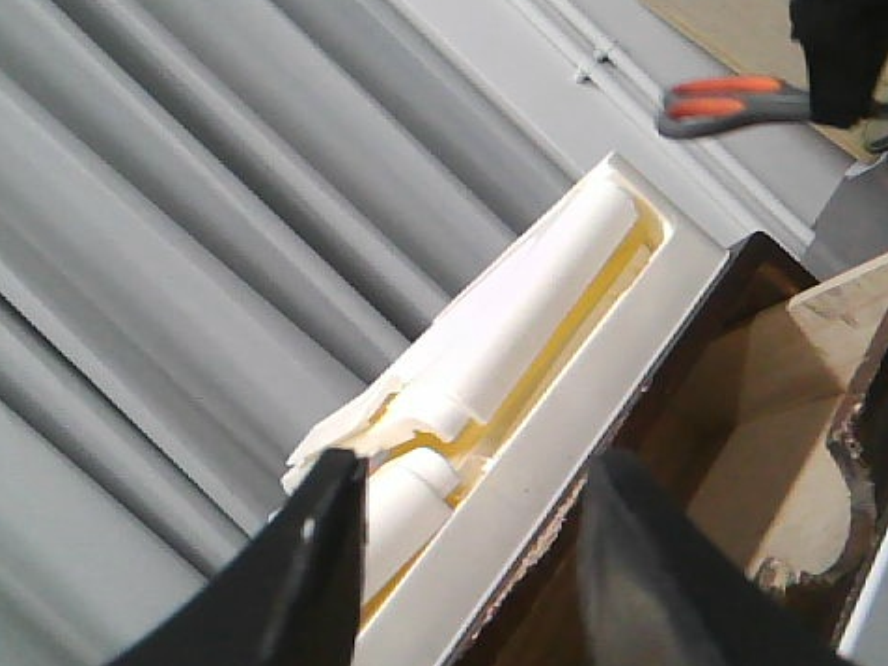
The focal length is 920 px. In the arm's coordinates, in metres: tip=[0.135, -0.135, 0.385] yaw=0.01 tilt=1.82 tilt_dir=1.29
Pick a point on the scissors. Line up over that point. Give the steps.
Scissors: pixel (767, 94)
Going straight down, the gripper lands at: (578, 617)
Offset right in the image ≈ 0.205 m
Offset up in the image ≈ 0.367 m
Image right, in the arm's axes = (cos(yaw), sin(yaw)) = (cos(0.01), sin(0.01)) = (1.000, 0.010)
Image up, in the arm's axes = (-sin(yaw), cos(yaw)) = (-0.010, 1.000)
Move = offset right × image right + offset up × image up = 0.205 × (1.000, 0.010) + 0.367 × (-0.010, 1.000) = (0.201, 0.369) m
New position = tip + move = (0.135, -0.135) + (0.201, 0.369) = (0.336, 0.234) m
Distance to move = √(0.201² + 0.369²) = 0.420 m
Lined up already (within 0.02 m)? 0.420 ≥ 0.02, so no
